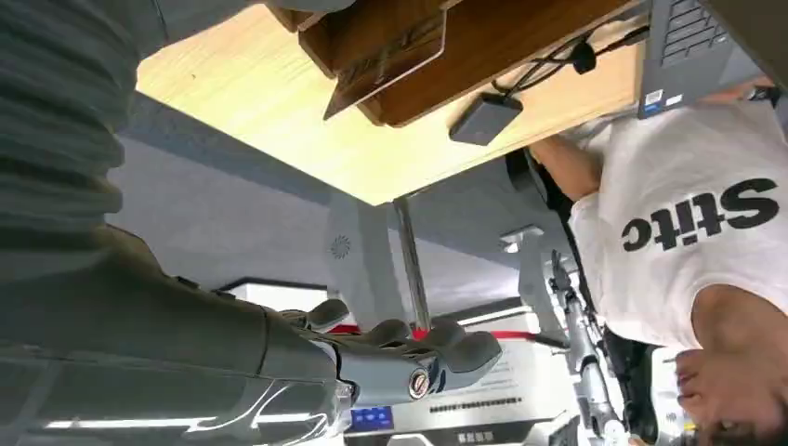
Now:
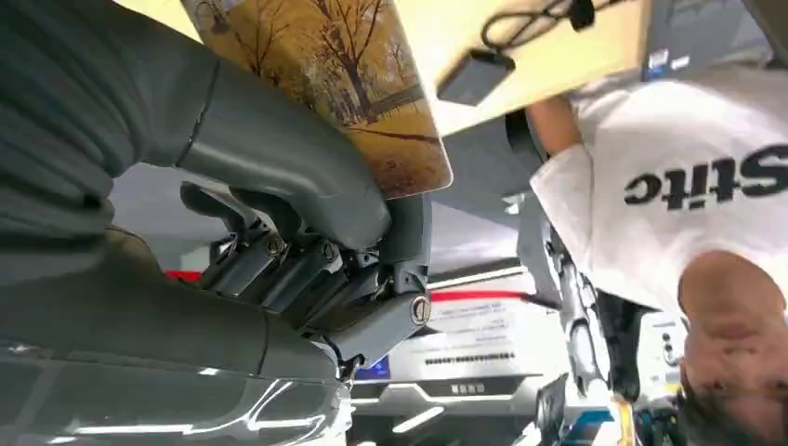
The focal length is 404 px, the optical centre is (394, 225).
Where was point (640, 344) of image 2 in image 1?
[653, 380]
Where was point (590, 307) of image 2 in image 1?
[597, 344]
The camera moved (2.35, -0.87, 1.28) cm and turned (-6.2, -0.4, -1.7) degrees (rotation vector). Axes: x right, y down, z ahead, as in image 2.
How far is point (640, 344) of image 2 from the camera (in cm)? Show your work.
In image 1: (653, 380)
Lens distortion: small
Without the rotation = (653, 380) rotated by (6.2, 0.4, 1.7) degrees = (644, 340)
Shift in x = 644 - 640 = 4 px, too small to triangulate
Depth ≈ 166.3 cm
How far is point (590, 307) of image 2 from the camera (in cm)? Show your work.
In image 1: (597, 344)
Lens distortion: small
Without the rotation = (597, 344) rotated by (6.2, 0.4, 1.7) degrees = (592, 304)
Shift in y = 304 - 307 = -3 px, too small to triangulate
Depth ≈ 183.3 cm
